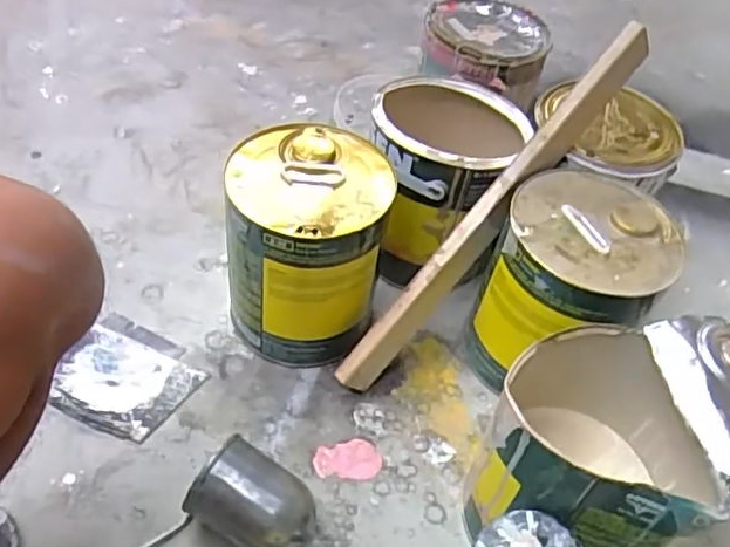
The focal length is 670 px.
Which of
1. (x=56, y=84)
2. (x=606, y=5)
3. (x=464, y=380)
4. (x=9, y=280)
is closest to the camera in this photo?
(x=9, y=280)

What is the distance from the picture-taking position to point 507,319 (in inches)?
26.70

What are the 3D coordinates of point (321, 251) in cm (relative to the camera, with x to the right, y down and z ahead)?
(-3.9, -2.0, 60.5)

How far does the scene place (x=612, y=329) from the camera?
1.845 ft

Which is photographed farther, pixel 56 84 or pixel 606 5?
pixel 606 5

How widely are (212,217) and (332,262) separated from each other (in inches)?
12.92

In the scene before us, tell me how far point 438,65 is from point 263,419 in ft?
1.55

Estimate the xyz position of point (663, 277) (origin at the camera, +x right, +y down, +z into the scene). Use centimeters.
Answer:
(26.6, 0.3, 60.3)

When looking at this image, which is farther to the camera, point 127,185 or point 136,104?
point 136,104

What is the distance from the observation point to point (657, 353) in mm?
547

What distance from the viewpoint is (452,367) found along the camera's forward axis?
76.6 cm

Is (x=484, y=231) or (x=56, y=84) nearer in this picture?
(x=484, y=231)

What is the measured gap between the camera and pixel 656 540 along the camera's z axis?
19.89 inches

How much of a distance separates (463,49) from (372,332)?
0.38 m

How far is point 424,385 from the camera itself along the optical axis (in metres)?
0.74

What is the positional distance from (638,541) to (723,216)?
0.64 metres

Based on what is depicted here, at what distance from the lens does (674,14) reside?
140.0 cm

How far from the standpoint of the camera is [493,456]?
556mm

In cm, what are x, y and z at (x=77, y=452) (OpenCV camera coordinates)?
(-28.2, 17.6, 65.4)

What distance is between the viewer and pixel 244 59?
1.14 metres

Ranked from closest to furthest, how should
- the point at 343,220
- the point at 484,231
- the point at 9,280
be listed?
the point at 9,280
the point at 343,220
the point at 484,231

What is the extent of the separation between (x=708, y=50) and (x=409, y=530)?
1.15m

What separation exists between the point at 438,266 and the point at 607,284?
0.536ft
